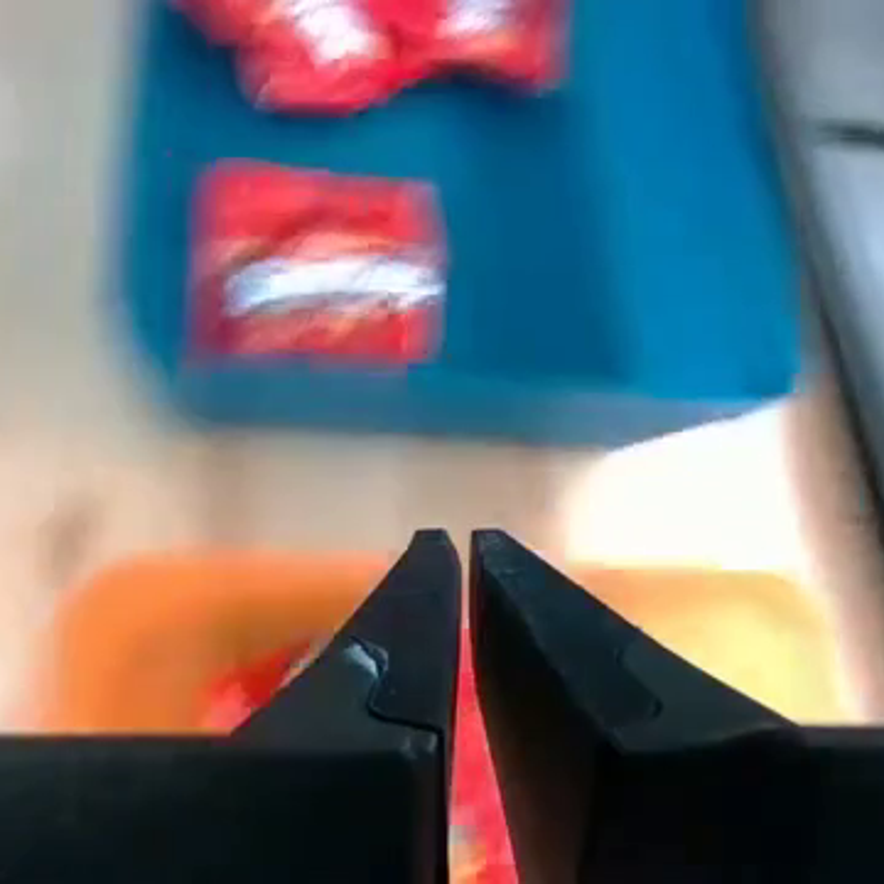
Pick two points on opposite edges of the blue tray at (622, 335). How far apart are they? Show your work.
True span ≈ 19.7 cm
Opposite edges: (126, 222), (782, 222)
Span in the image = 782 - 126 = 656 px
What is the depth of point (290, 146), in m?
0.271
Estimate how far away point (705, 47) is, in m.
0.264
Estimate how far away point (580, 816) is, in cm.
6.6
